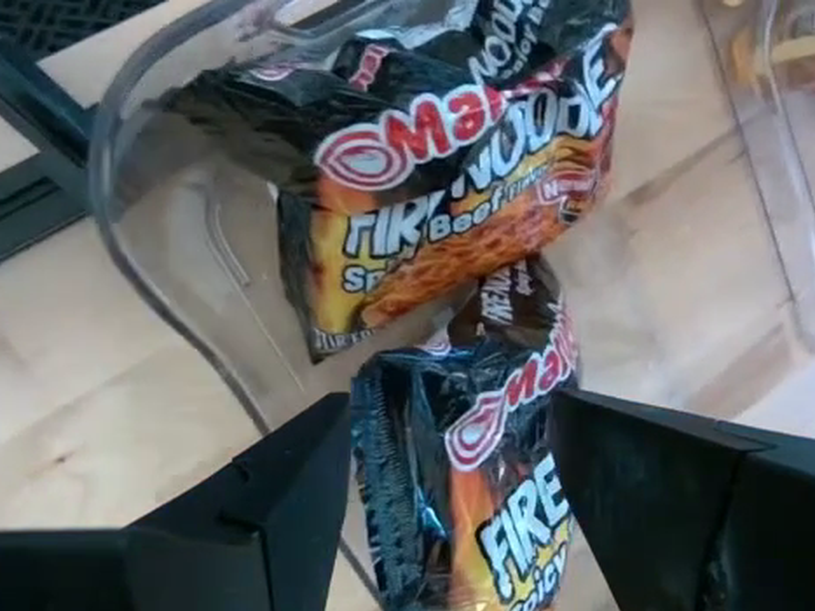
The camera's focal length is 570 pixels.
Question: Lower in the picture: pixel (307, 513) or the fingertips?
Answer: pixel (307, 513)

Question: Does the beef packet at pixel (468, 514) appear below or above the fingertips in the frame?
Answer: below

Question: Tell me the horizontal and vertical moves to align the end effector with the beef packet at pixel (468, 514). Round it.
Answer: right by 1 cm and down by 4 cm

